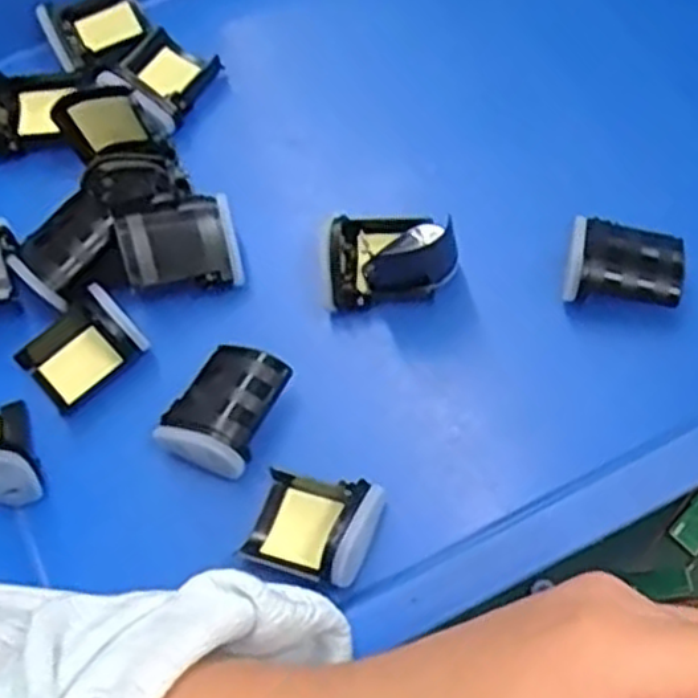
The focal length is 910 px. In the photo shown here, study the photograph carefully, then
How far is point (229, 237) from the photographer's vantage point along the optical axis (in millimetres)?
359

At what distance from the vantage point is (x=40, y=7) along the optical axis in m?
0.418

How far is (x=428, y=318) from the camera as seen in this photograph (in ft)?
1.145

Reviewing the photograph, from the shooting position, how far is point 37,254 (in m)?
0.367

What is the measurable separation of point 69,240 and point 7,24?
12.1 cm

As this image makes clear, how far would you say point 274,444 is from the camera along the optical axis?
33.4 centimetres

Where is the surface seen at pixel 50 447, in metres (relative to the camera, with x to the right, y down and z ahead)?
(-0.107, 0.037, 0.352)

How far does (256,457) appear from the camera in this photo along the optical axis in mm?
331

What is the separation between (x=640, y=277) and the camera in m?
0.313

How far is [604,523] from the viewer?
267 mm

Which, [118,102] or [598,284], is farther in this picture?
[118,102]

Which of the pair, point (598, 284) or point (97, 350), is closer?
point (598, 284)

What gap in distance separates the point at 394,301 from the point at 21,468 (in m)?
0.142

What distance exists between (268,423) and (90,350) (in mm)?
82

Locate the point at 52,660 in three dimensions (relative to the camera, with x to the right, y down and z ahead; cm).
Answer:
(-6.3, 6.8, 20.7)

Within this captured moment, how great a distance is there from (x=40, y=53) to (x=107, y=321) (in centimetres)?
15.2

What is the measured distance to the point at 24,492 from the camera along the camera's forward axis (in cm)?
33.6

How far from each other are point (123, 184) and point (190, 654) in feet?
0.712

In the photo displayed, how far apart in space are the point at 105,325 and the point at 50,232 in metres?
0.046

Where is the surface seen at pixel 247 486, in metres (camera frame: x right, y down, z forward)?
(-0.035, 0.050, 0.332)

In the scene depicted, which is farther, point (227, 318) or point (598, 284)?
point (227, 318)
